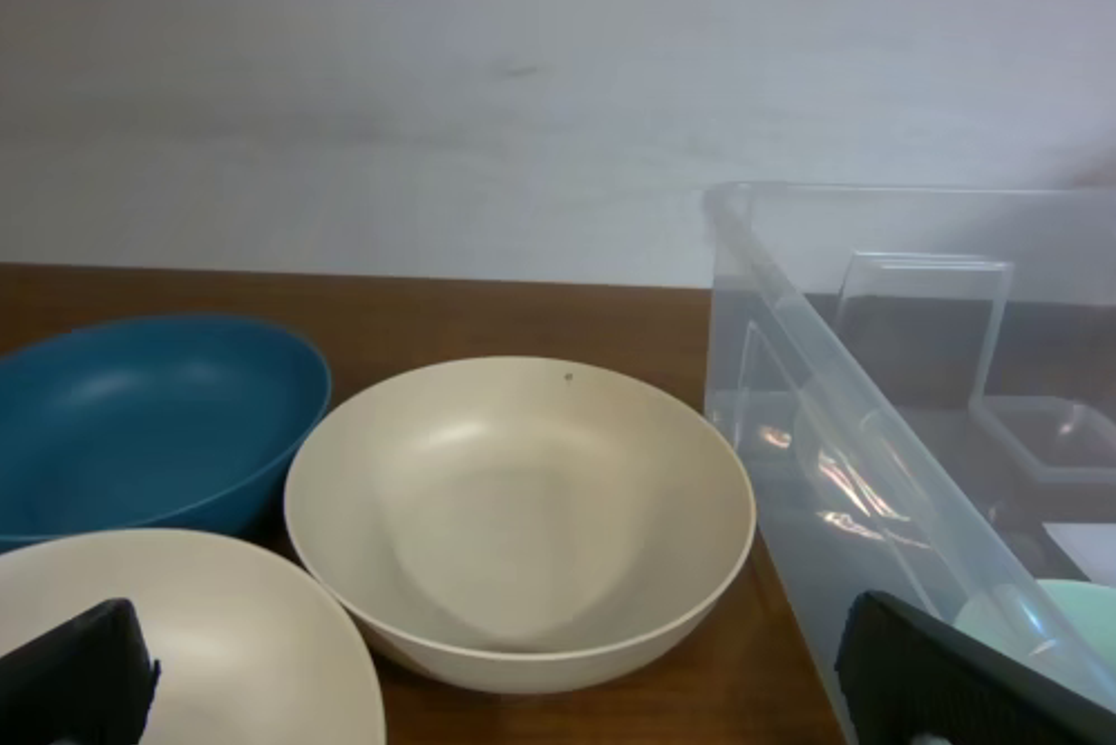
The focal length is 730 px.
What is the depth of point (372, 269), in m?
0.638
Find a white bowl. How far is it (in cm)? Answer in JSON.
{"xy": [517, 500], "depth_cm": 37.8}
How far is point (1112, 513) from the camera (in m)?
0.368
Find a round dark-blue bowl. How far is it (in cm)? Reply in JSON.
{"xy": [130, 426], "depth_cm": 43.0}
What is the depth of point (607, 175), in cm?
58.4
